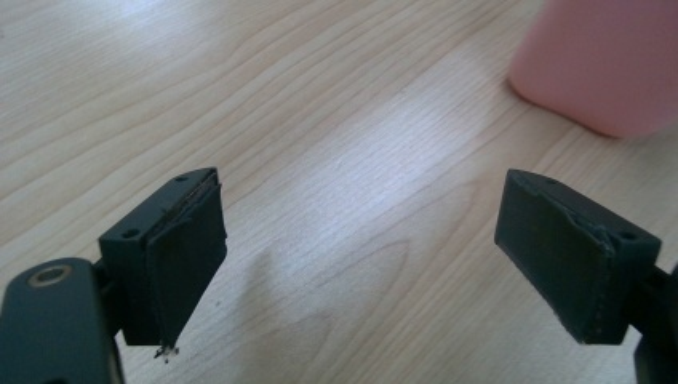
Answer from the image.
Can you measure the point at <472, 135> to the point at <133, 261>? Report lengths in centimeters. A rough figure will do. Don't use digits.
Fourteen centimetres
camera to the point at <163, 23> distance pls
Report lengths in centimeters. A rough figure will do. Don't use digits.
Eighteen centimetres
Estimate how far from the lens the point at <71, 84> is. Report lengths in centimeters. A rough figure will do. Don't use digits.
Sixteen centimetres
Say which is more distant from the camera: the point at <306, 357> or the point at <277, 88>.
The point at <277, 88>
